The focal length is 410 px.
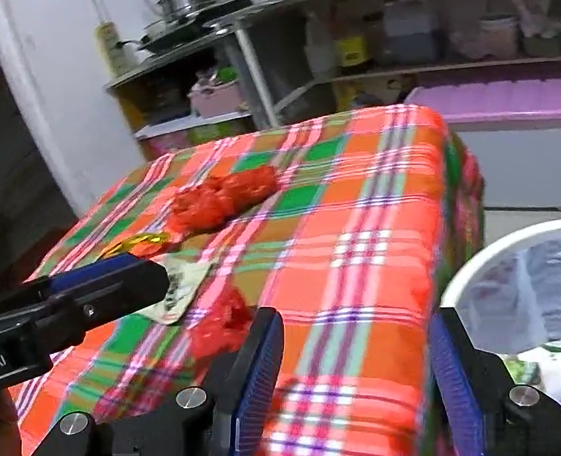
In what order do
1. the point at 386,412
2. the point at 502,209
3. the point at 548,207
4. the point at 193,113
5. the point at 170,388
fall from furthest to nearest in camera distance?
the point at 193,113 → the point at 502,209 → the point at 548,207 → the point at 170,388 → the point at 386,412

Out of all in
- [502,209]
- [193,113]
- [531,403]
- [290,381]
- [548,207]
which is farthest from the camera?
[193,113]

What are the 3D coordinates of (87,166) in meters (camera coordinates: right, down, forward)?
(-0.799, -0.240, 1.528)

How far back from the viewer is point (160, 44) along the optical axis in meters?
1.286

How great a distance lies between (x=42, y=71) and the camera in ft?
4.267

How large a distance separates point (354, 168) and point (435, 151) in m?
0.094

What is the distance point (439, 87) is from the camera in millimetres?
1112

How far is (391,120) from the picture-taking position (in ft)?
1.670

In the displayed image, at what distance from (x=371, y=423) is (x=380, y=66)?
124.9 centimetres

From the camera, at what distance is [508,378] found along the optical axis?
7.7 cm

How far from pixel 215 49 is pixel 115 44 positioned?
1.745 feet

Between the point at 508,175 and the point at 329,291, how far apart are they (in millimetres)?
882

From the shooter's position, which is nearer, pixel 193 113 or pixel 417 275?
pixel 417 275

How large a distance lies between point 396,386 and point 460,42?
113.6 cm

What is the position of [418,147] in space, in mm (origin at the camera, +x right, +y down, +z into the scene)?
(152, -90, 430)

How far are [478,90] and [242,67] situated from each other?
69.2 centimetres

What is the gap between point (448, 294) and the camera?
12.02 inches

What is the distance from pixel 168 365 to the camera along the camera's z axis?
298 mm

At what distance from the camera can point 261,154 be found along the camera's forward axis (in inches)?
22.88

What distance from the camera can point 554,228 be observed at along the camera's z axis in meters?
0.310

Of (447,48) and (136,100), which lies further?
(136,100)

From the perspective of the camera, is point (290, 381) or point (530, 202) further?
point (530, 202)

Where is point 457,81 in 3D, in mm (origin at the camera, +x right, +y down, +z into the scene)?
(526, -450, 1096)
